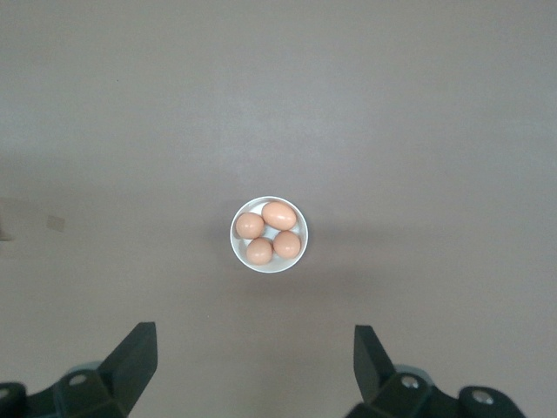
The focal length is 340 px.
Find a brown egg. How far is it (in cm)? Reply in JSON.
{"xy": [279, 215], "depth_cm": 51.6}
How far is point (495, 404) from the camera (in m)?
0.092
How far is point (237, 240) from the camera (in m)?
0.531
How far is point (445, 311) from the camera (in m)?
0.574
